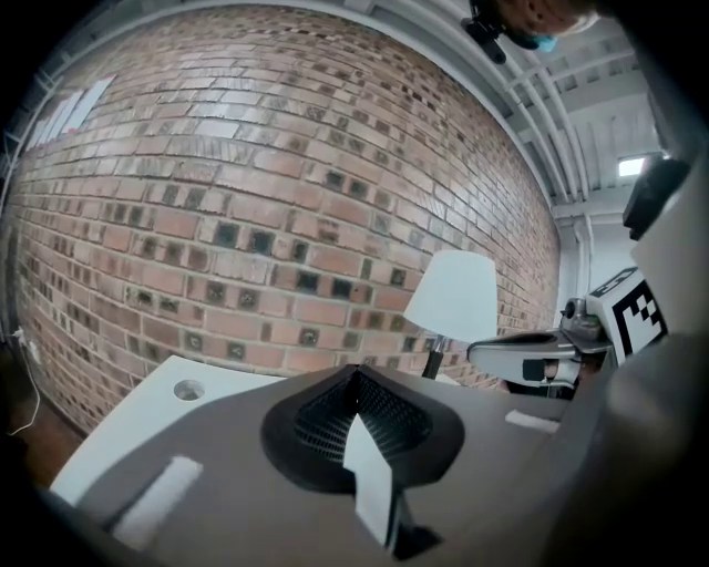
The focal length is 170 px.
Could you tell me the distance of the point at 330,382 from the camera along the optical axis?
83 mm

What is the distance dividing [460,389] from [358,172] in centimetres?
43.8

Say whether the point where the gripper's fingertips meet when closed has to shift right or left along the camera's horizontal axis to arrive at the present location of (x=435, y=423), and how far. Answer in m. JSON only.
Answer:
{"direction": "right", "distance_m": 0.021}

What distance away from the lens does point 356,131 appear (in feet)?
1.148

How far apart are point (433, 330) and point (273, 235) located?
0.355 m

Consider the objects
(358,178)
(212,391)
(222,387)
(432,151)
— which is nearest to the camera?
(212,391)

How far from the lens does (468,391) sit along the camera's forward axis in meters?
0.063

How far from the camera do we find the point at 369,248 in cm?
38.6

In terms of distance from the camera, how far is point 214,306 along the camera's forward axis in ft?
0.917

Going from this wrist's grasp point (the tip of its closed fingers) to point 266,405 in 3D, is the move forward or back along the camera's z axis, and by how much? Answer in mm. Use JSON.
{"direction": "back", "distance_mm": 55}

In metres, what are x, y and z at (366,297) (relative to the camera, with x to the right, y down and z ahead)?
(0.030, 0.035, 0.392)

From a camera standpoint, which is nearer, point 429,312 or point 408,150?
point 429,312

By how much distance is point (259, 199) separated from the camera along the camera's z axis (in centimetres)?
29.5

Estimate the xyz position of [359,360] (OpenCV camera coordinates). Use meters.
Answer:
(0.016, 0.197, 0.400)

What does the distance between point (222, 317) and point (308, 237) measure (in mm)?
245

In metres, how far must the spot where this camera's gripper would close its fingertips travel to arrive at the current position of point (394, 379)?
0.028

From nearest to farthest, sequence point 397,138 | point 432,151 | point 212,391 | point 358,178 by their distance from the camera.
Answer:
point 212,391 → point 358,178 → point 397,138 → point 432,151

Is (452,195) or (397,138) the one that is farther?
(452,195)

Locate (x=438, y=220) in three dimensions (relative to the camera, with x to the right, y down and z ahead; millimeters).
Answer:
(256, -187, 457)

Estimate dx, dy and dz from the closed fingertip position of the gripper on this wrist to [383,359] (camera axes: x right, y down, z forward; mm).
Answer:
(74, 154, 315)

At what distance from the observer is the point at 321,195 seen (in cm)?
33.8

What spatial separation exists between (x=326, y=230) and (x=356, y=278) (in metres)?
0.125

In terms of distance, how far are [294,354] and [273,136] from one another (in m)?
0.499

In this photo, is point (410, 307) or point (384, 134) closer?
point (410, 307)

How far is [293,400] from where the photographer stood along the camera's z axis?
62 millimetres

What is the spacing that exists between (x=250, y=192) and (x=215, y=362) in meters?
0.371

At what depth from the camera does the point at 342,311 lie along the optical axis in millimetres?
375
